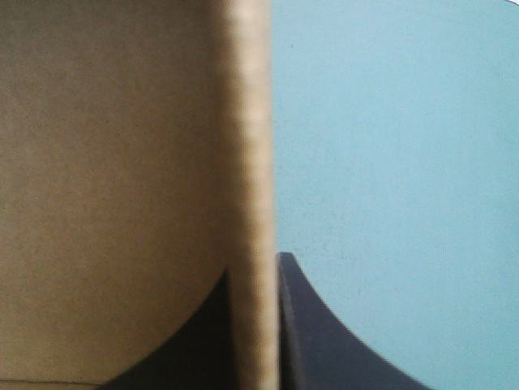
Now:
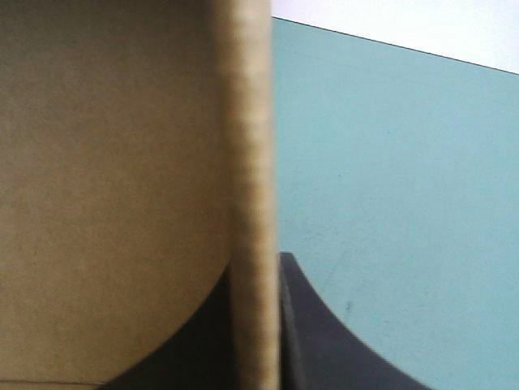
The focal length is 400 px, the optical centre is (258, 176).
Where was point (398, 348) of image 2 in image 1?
[310, 275]
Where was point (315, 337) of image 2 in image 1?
on the gripper
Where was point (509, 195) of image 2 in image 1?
[416, 109]
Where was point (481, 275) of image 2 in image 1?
[388, 193]
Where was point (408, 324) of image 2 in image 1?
[319, 250]
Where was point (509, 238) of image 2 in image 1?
[415, 153]
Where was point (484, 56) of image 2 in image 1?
out of view
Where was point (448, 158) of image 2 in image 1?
[356, 73]
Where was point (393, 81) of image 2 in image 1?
out of view
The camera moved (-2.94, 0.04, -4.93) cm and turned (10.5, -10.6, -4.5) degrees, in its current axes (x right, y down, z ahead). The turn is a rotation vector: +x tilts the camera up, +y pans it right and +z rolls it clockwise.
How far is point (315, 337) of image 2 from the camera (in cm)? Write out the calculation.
In image 1: it moves with the camera, so can't triangulate
Estimated depth ≈ 7.6 cm
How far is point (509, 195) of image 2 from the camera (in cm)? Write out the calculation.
In image 1: (416, 109)
Lens distortion: small
Without the rotation = (416, 109) rotated by (-10.5, 10.6, 4.5) degrees = (509, 197)
Shift in y = 197 - 195 = 2 px, too small to triangulate
Estimated depth ≈ 46.8 cm
